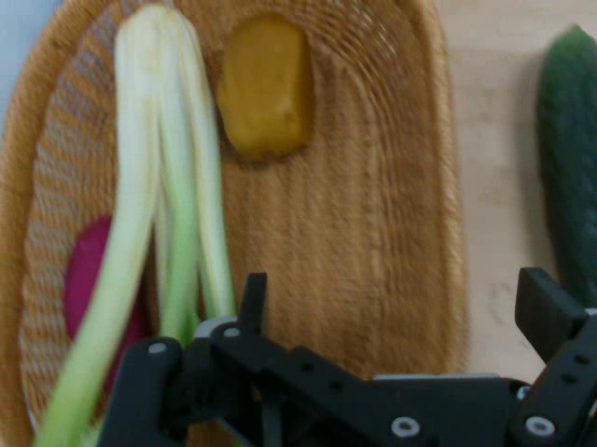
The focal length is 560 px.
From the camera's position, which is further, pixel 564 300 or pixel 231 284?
pixel 231 284

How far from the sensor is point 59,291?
36.3cm

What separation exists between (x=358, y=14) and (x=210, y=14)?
0.109 meters

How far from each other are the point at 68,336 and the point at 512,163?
0.289 m

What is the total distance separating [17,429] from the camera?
0.321m

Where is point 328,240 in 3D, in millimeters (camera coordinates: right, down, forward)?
(18, 11, 343)

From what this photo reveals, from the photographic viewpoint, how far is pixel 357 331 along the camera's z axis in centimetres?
32.4

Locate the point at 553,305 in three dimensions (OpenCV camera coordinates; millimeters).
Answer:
(69, 23, 155)

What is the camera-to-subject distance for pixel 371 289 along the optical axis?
0.327 meters

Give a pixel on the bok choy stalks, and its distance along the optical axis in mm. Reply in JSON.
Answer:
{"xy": [167, 185], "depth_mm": 342}

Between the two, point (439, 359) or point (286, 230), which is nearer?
point (439, 359)

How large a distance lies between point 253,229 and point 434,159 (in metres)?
0.131

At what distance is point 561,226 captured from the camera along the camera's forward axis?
285 millimetres

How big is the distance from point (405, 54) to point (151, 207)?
173 mm

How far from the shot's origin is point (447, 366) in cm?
25.3

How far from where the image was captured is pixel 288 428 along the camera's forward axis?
0.117m

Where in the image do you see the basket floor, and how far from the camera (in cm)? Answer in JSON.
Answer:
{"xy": [374, 234], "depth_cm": 33.6}

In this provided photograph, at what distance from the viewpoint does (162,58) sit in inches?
14.23

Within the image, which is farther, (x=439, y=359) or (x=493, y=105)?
(x=493, y=105)
